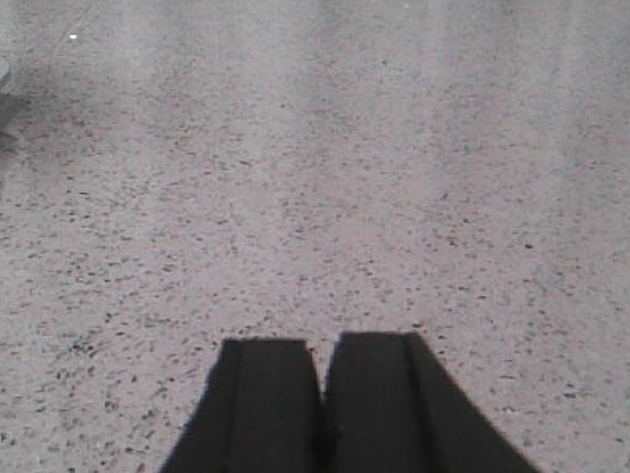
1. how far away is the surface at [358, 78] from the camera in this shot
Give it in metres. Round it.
About 0.45 m
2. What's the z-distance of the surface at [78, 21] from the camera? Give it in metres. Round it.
About 0.51 m
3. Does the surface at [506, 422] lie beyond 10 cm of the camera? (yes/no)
Yes
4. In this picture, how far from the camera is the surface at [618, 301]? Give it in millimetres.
About 280 mm
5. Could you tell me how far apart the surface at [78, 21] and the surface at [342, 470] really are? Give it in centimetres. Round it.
About 48 cm
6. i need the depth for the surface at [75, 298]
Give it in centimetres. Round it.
About 26 cm
